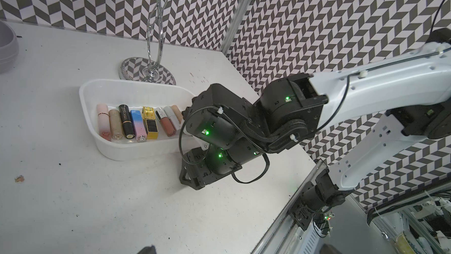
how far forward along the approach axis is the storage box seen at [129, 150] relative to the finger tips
Roughly 231 mm.
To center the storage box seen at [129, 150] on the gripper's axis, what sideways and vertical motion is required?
Left by 192 mm / down by 56 mm.
